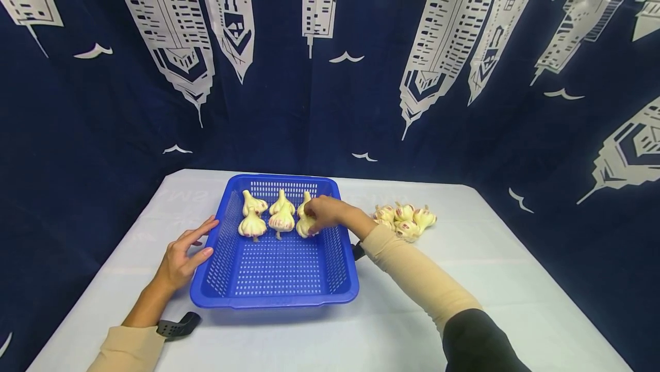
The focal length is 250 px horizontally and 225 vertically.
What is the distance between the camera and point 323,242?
0.584 meters

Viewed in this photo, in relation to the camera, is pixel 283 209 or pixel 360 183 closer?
pixel 283 209

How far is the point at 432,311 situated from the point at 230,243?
39.0cm

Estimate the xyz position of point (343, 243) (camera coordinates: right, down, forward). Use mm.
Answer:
(40, 122, 479)

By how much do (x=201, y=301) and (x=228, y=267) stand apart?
4.91 inches

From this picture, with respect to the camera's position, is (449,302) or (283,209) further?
(283,209)

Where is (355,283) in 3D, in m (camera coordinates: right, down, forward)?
(0.054, 0.180, 0.414)

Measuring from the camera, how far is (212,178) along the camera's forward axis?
2.528 feet

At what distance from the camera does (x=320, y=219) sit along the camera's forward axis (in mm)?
502

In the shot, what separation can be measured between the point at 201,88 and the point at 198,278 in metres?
0.481

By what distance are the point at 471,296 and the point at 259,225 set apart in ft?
1.374

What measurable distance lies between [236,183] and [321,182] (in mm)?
208

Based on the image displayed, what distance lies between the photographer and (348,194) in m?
0.763

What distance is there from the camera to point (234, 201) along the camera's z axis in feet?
1.904

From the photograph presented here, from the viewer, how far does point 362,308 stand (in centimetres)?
47.9

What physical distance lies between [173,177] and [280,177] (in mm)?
359

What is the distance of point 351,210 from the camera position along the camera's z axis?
467 mm

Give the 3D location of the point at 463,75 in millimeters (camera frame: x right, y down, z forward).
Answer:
(331, -289, 579)

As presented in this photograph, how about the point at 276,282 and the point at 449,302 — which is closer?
the point at 449,302

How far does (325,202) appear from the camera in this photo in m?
0.502

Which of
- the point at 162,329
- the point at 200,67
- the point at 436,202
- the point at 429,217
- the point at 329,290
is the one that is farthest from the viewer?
the point at 436,202

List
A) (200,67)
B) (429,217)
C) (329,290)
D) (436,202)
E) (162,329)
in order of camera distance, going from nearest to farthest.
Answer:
(162,329)
(329,290)
(200,67)
(429,217)
(436,202)

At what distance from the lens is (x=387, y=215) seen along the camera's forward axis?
2.091ft
